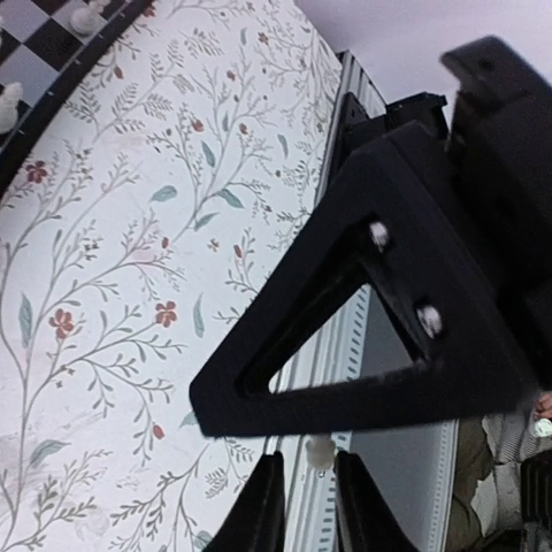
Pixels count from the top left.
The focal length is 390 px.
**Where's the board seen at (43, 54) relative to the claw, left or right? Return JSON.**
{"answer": "left"}

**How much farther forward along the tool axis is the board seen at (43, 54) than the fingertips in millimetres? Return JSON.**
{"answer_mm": 147}

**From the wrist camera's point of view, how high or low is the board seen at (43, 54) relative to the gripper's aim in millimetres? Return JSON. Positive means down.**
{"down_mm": -129}

